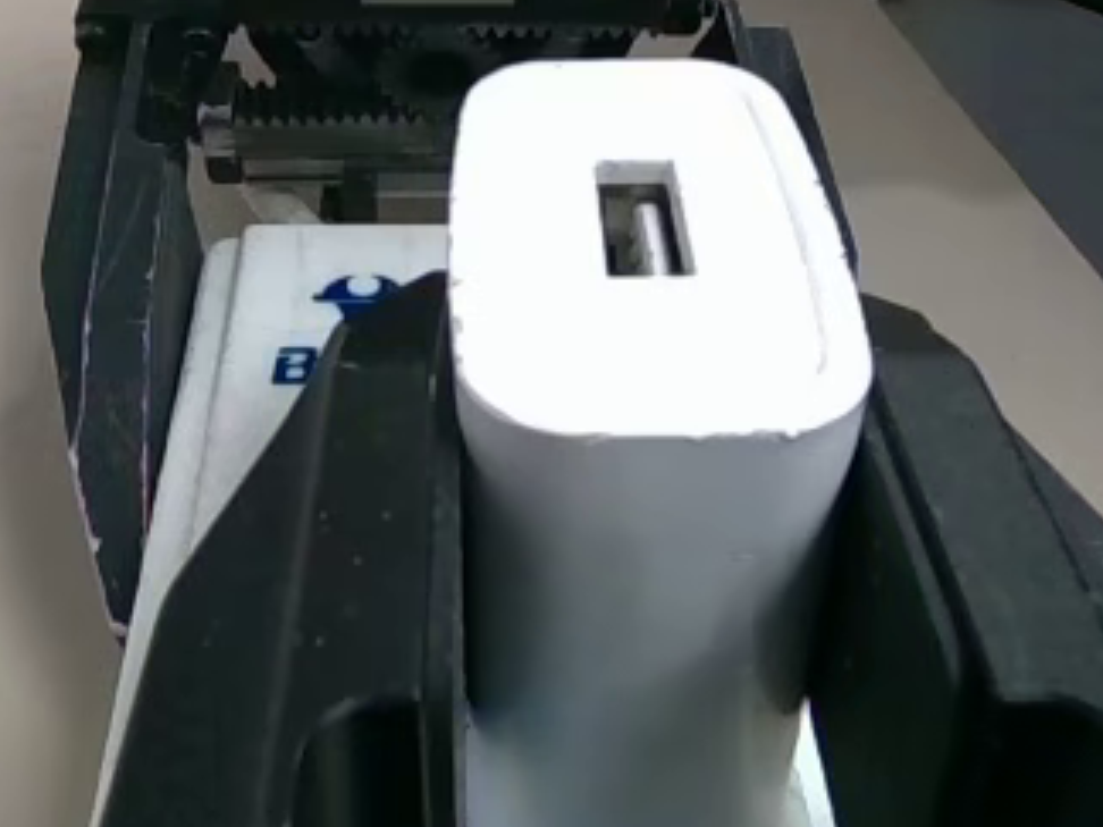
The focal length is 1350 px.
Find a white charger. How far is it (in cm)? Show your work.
Location: (645, 450)
Edge pixels: (468, 487), (846, 472)
Size in the image = √((846 - 468)² + (487 - 472)²) = 378 px
Physical size ≈ 2.0 cm
Depth = focal length × physical size / size in the image = 1350 × 2.0 / 378 = 7.1 cm
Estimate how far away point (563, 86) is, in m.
0.090
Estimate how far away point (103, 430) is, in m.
0.129
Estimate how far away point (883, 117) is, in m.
0.261
